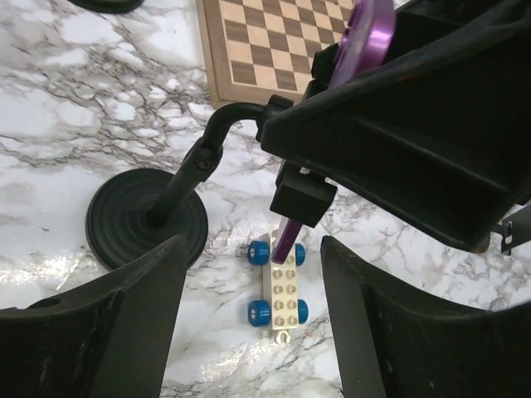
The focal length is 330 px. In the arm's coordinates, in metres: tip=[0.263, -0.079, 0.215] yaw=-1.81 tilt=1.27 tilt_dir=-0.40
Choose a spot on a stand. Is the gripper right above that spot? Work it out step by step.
Stand: pixel (149, 228)
Spot straight below the gripper: (164, 284)
Error right in the image ≈ -0.023 m
Error up in the image ≈ 0.049 m
Image right, in the arm's axes = (cos(yaw), sin(yaw)) = (cos(-1.81), sin(-1.81)) = (-0.237, -0.972)
Image up, in the arm's axes = (-sin(yaw), cos(yaw)) = (0.972, -0.237)
Move = error right × image right + error up × image up = -0.023 × (-0.237, -0.972) + 0.049 × (0.972, -0.237) = (0.053, 0.011) m
New position = tip + move = (0.263, -0.079) + (0.053, 0.011) = (0.316, -0.068) m
Length of the move = √(0.053² + 0.011²) = 0.054 m
Lined up (within 0.02 m)? 0.054 ≥ 0.02, so no
